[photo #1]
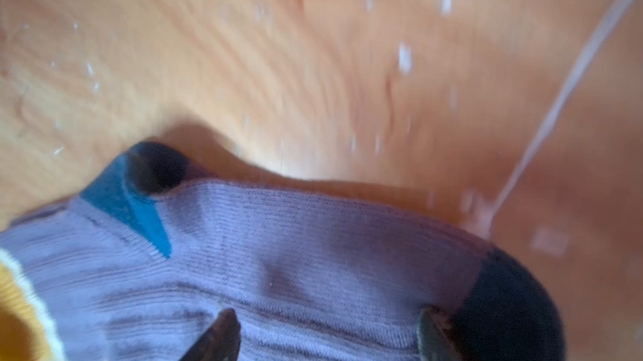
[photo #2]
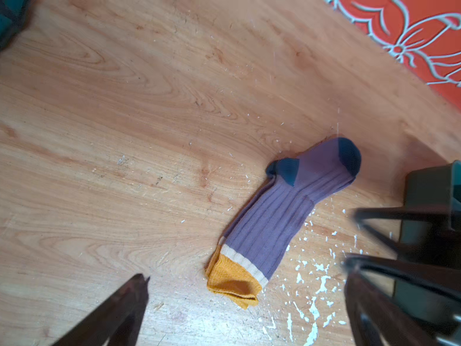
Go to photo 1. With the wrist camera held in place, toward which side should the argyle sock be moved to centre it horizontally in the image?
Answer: right
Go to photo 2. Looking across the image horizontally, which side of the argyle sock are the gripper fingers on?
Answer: left
